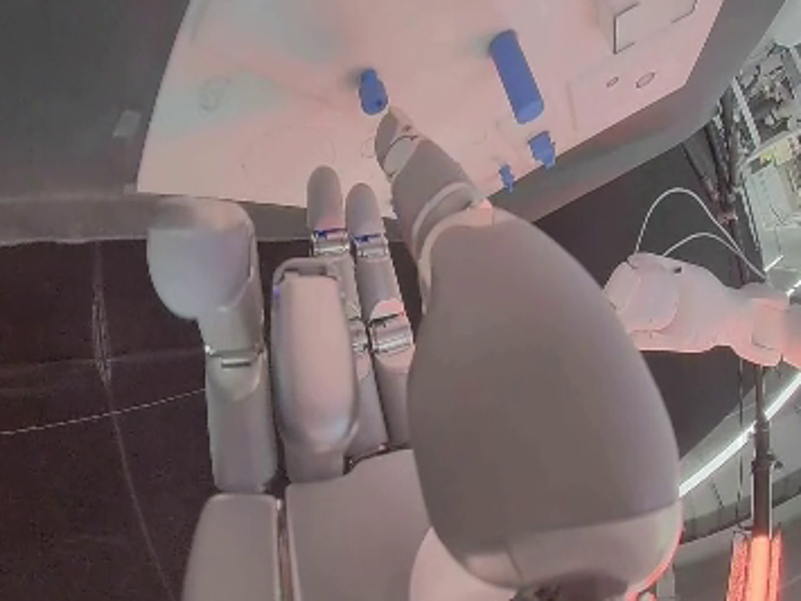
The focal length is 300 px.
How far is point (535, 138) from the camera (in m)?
0.278
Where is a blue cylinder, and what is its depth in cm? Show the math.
Pixel: (508, 57)
Opposite edges: (499, 34), (532, 118)
Size in pixels = √((532 − 499)² + (118 − 34)²) = 90 px
Actual size ≈ 4.2 cm
Depth = focal length × actual size / size in pixels = 300 × 4.2 / 90 = 14.0 cm
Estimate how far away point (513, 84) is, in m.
0.138
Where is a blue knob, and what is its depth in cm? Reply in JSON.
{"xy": [373, 96], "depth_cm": 13.2}
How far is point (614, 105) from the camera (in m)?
0.275
